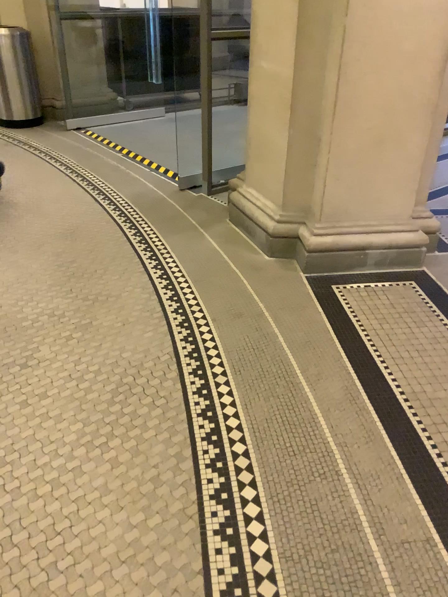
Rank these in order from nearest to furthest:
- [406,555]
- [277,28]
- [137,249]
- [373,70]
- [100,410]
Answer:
[406,555] → [100,410] → [373,70] → [277,28] → [137,249]

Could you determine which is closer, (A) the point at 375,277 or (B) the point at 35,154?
(A) the point at 375,277

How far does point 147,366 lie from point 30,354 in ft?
1.77

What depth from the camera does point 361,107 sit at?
8.27ft

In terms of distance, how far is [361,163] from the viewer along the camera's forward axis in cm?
268

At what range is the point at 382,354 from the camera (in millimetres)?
2260

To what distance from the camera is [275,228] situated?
307cm

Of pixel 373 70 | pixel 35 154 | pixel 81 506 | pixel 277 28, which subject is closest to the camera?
pixel 81 506

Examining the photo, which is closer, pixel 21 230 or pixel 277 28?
pixel 277 28

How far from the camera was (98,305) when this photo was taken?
2.58 metres

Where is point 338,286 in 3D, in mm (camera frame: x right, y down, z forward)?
(651, -29, 2795)

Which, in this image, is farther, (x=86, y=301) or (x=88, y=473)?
(x=86, y=301)

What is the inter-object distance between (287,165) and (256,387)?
1429 millimetres

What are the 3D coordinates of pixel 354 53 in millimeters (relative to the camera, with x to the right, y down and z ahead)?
(636, -1153, 2391)

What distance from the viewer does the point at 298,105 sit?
2.70 m

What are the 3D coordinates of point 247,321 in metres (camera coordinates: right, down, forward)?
(0.12, 0.15, 2.47)

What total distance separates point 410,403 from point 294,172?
1503mm

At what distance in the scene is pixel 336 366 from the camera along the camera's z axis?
2.18 metres

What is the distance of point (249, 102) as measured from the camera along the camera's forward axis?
3025mm

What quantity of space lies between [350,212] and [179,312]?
1137 mm

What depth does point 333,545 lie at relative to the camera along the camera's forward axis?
4.85 ft

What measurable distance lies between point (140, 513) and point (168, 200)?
2.71 m

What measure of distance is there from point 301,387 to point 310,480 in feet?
1.52
